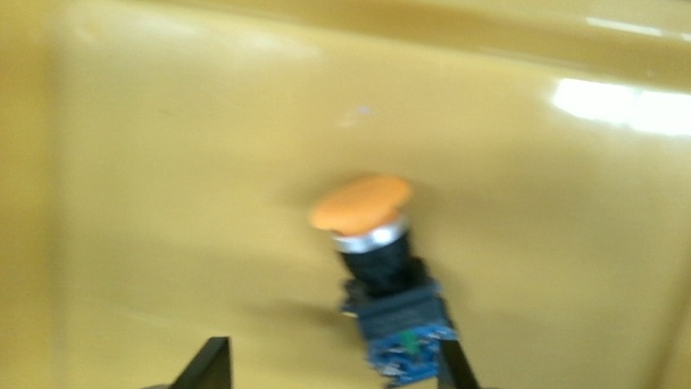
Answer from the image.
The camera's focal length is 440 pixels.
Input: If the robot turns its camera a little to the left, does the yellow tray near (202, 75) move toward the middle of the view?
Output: Yes.
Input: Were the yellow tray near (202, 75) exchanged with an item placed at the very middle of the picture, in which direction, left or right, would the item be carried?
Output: Left.
